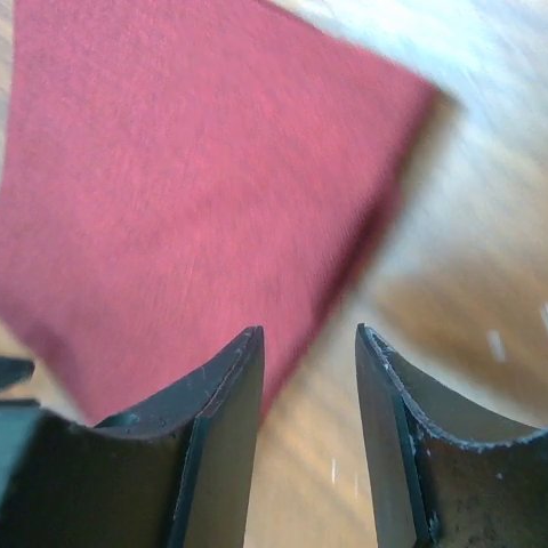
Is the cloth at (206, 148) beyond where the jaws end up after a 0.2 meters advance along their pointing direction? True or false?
false
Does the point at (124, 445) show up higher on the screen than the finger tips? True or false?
False.
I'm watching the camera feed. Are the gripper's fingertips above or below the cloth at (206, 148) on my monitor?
In the image, the gripper's fingertips are below the cloth at (206, 148).
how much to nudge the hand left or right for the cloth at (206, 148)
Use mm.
Best guess: 48 millimeters left.
